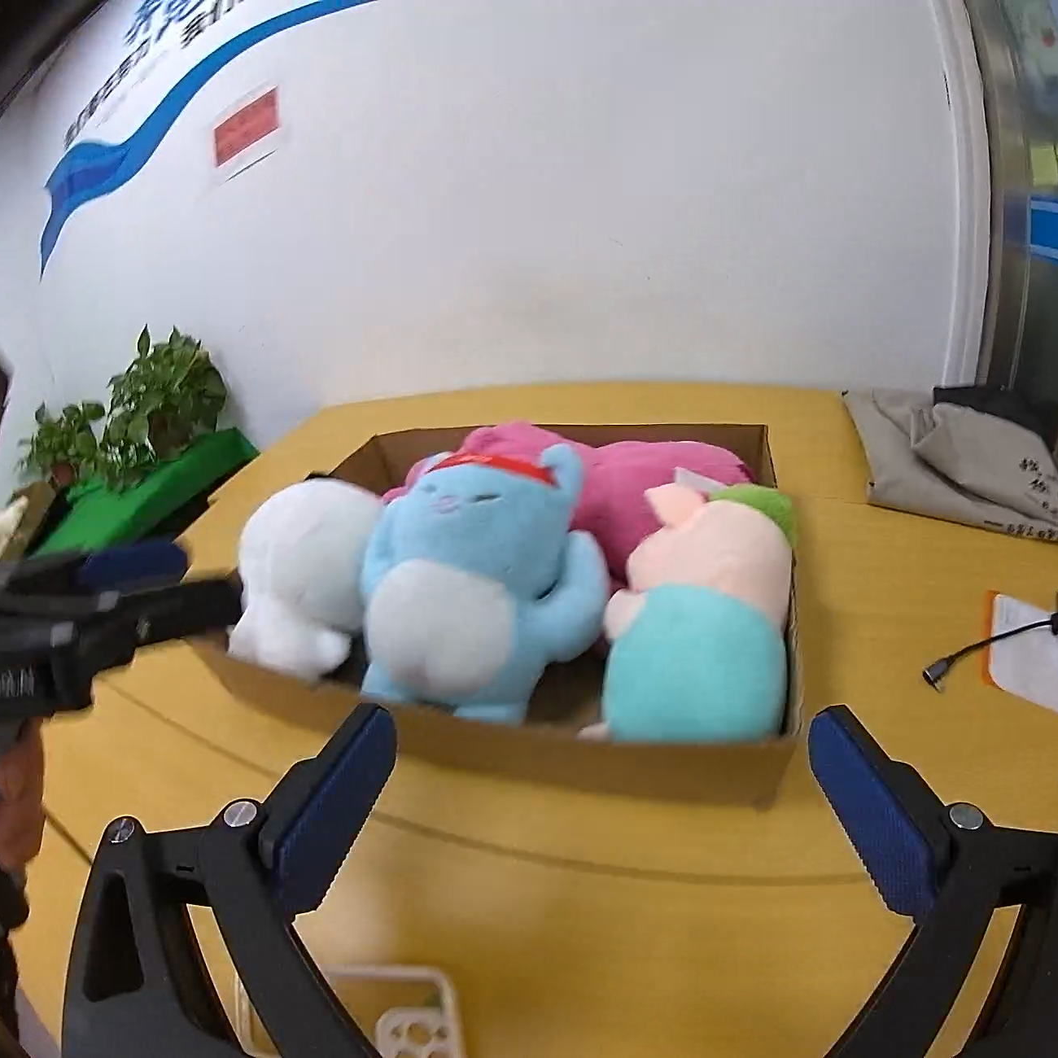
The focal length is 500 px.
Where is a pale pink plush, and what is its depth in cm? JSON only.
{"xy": [720, 545], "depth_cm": 27.2}
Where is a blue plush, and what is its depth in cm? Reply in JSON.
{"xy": [480, 589], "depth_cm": 28.4}
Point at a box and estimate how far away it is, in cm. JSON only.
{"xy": [544, 751], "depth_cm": 24.5}
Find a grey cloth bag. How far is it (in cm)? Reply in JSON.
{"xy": [942, 461], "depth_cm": 46.7}
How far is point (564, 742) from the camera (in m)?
0.234
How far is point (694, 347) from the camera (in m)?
0.799
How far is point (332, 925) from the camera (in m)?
0.205
